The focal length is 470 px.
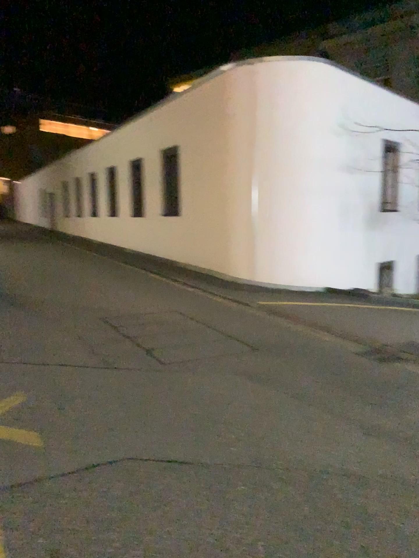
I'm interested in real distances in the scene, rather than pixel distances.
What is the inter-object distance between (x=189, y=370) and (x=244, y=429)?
49.0 inches

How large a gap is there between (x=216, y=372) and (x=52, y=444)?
1.79 m

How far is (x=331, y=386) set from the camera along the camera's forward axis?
164 inches

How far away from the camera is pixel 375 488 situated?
8.71 ft

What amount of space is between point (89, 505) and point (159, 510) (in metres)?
0.37

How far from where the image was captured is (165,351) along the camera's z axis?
5.00 metres

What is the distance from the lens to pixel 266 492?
2.59m

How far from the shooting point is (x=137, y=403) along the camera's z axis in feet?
12.1

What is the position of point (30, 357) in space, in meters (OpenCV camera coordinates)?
(-1.78, 0.85, 4.64)

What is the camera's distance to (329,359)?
488 centimetres

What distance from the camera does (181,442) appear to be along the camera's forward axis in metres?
3.10

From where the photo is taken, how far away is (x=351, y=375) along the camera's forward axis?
175 inches

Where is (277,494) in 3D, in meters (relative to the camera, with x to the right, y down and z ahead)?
(0.38, 1.23, 2.57)

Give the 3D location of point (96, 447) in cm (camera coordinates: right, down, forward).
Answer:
(-73, 113, 302)

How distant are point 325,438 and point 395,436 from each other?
20.4 inches

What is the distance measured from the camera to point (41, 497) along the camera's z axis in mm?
2492

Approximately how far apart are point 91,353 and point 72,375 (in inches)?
23.7
